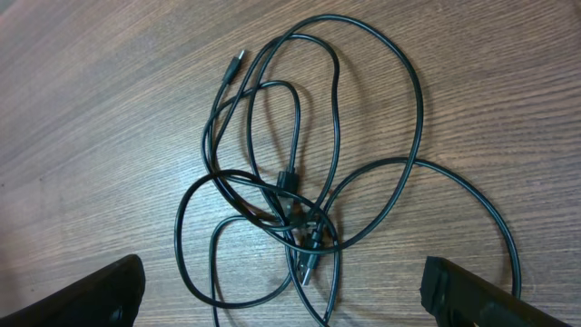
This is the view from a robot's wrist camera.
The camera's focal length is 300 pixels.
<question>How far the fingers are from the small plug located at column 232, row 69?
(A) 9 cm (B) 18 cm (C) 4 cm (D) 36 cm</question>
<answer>(B)</answer>
